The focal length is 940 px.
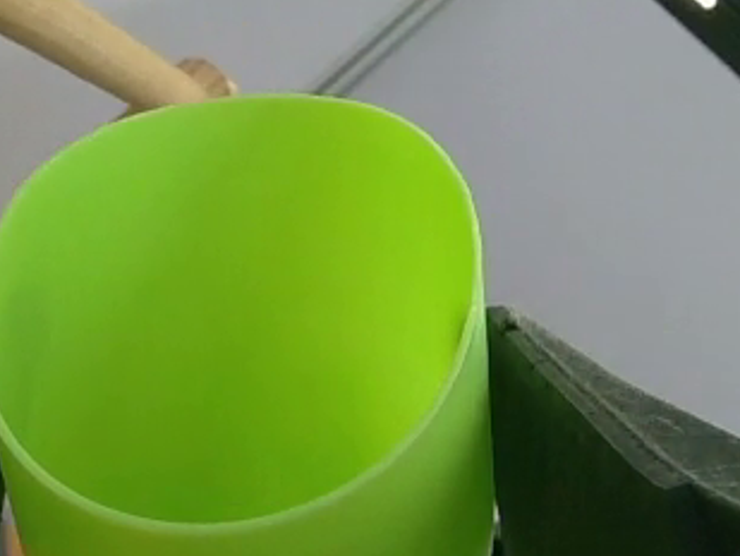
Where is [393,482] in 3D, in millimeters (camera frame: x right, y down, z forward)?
(2, 22, 105)

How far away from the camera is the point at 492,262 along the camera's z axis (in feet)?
3.410

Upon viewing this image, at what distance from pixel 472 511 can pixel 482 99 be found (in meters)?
0.957

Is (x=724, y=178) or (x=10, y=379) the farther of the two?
(x=724, y=178)

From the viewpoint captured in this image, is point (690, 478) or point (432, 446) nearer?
point (690, 478)

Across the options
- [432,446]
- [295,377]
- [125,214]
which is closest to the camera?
[432,446]

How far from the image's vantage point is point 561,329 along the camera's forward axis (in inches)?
40.01

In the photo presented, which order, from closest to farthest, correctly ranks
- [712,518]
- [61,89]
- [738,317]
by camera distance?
[712,518] < [61,89] < [738,317]

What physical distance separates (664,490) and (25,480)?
6.7cm

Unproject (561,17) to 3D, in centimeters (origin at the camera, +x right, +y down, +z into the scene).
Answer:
(20.7, -28.4, 102.8)

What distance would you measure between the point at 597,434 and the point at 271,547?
0.115ft

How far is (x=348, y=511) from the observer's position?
102 millimetres

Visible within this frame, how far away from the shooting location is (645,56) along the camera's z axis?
1.002 m

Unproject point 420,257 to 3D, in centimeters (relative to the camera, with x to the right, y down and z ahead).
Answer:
(0.7, -0.3, 14.7)

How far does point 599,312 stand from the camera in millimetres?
1007

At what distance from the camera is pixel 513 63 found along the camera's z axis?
40.95 inches

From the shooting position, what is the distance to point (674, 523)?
0.076 meters

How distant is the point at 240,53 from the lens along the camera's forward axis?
0.922 metres

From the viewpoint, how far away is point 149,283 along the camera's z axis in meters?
0.152

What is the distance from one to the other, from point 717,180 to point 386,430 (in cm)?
89.0

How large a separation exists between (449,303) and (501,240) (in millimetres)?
904

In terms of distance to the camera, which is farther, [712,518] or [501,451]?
[501,451]

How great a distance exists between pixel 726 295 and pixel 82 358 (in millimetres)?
918
